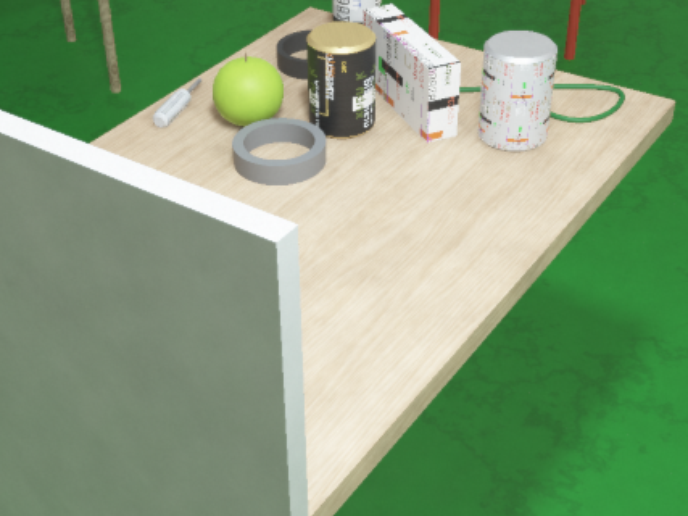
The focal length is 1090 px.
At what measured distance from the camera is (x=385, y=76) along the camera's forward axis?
124.4cm

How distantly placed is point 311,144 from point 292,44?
0.24 metres

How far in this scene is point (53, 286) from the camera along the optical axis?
75.1cm

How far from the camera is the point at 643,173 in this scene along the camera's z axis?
2578 millimetres

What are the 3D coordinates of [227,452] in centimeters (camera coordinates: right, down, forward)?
(-7.8, 13.0, 73.0)

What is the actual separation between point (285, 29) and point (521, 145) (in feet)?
1.36

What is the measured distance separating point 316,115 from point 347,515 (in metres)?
0.81

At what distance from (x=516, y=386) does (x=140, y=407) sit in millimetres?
1327

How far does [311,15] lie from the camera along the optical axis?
1460mm

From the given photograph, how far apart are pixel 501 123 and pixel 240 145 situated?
10.81 inches

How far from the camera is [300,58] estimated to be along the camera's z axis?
130.3 centimetres

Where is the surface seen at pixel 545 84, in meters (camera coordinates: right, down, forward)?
(0.206, -0.178, 1.128)

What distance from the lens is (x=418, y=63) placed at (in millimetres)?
1156

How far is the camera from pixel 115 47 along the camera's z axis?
9.396 ft

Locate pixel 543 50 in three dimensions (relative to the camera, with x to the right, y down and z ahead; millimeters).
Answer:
(203, -211, 1118)

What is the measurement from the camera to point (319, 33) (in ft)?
3.81

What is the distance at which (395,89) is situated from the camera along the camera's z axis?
1228 millimetres
